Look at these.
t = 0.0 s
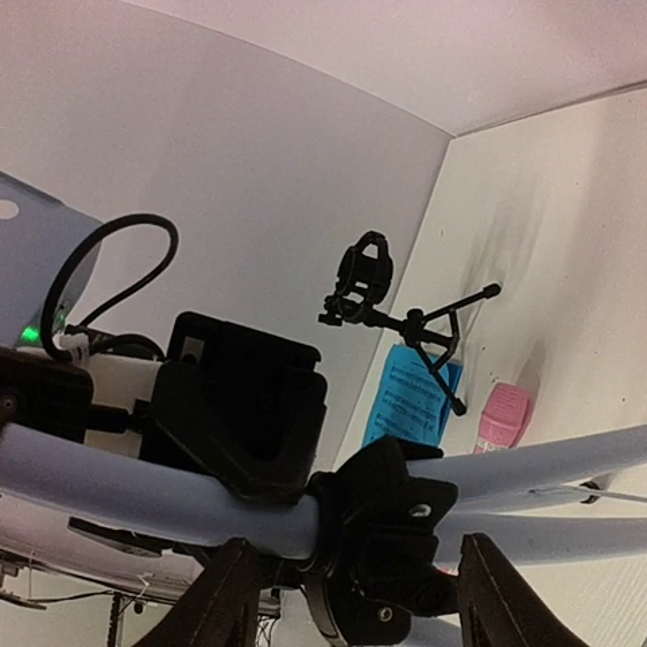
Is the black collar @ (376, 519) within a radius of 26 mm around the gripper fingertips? yes
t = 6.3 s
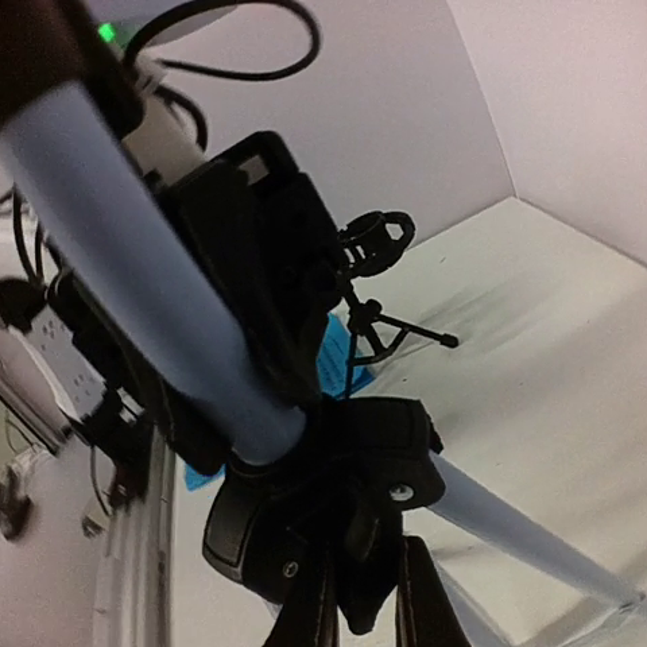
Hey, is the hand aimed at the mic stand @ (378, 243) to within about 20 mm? no
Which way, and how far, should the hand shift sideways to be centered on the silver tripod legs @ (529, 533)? 48 mm to the right
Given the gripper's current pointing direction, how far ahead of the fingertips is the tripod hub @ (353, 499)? 9 mm
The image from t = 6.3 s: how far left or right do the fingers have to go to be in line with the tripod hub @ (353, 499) 3 mm to the left
